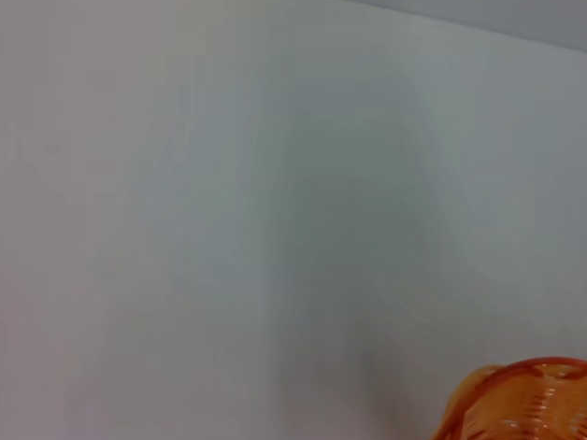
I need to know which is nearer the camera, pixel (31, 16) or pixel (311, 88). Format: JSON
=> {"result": "pixel (31, 16)"}
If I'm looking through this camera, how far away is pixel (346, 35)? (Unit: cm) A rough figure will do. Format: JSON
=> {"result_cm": 35}
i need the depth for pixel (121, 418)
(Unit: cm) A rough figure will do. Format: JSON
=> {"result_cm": 22}
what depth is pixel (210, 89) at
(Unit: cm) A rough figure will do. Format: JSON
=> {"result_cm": 29}
